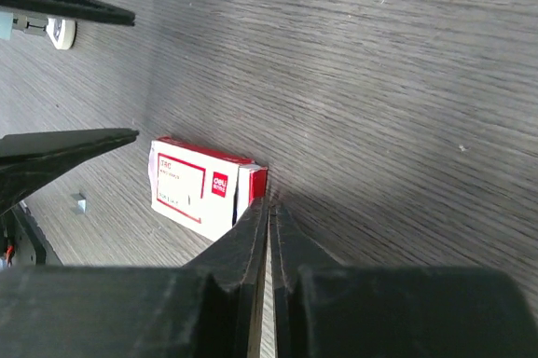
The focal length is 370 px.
Q: Is the box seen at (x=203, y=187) on the left or right of the gripper as seen in the photo?
A: left
Q: Would a 0.038 meters advance of the TCP along its approach vector fall short of the box? Reply YES or NO.
A: NO
